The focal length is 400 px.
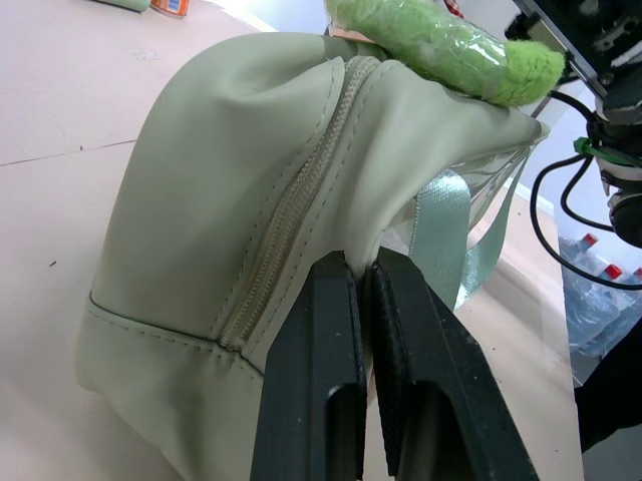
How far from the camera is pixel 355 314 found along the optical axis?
0.07 meters

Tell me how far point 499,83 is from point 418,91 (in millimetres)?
32

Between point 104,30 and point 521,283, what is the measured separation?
529 millimetres

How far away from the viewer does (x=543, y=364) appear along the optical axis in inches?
12.34

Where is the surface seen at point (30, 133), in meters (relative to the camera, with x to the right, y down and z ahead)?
(-0.189, -0.071, 0.253)

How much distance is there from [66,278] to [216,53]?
0.457ft

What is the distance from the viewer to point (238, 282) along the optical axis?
113 mm

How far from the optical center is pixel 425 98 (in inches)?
4.37

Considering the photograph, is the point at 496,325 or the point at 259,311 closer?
the point at 259,311

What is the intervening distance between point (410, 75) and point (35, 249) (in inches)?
7.44

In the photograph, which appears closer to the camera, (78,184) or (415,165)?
(415,165)

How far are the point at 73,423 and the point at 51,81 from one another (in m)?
0.29

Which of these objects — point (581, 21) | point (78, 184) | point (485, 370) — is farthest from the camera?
point (78, 184)

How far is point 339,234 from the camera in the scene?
101mm

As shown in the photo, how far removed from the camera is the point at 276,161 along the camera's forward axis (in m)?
0.11

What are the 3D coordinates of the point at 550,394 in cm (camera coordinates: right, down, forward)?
(16.6, 11.1, 28.6)

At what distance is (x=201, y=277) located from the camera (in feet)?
0.37

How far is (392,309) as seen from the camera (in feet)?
0.23

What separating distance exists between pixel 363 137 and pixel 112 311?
8.8 cm

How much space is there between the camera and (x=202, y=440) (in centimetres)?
12.0

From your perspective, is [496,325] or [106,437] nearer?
[106,437]

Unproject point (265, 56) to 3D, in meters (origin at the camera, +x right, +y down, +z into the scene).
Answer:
(-0.016, -0.052, 0.109)

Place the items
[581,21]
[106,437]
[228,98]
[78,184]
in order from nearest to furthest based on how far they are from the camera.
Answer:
[228,98] < [106,437] < [581,21] < [78,184]
